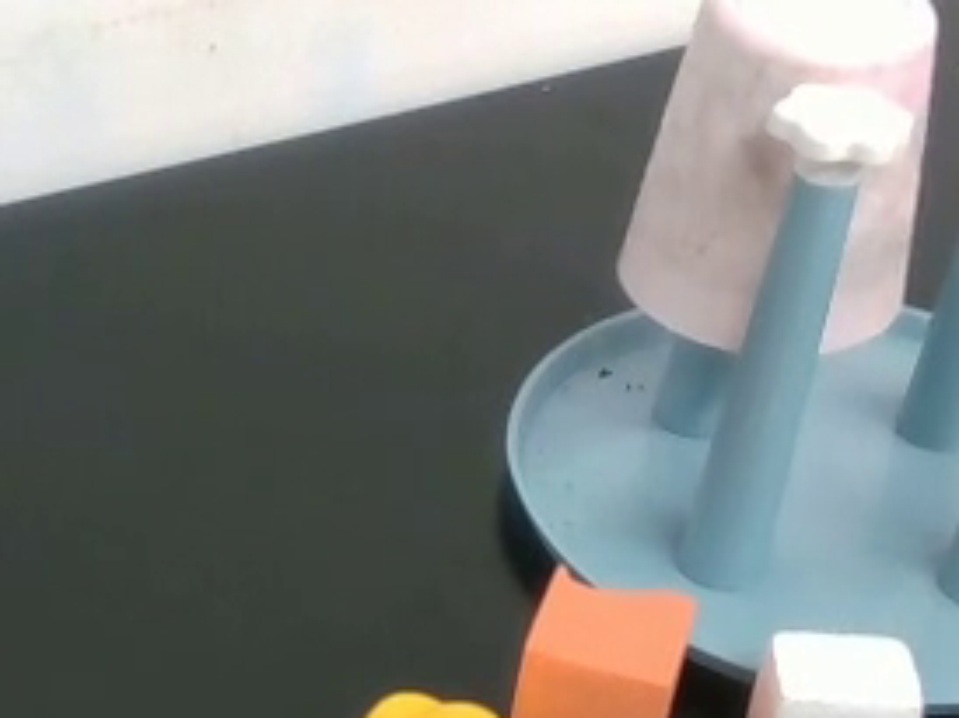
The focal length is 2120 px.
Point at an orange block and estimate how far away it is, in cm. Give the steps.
Location: (600, 667)
Endpoints: (527, 654), (672, 693)
Size in pixels = √((672 - 527)² + (693 - 654)²) = 150 px
Real size ≈ 3.6 cm
Distance from the camera = focal length × real size / size in pixels = 2120 × 3.6 / 150 = 50.9 cm
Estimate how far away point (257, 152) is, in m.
0.766
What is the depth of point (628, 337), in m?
0.664
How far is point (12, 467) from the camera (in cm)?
61.5
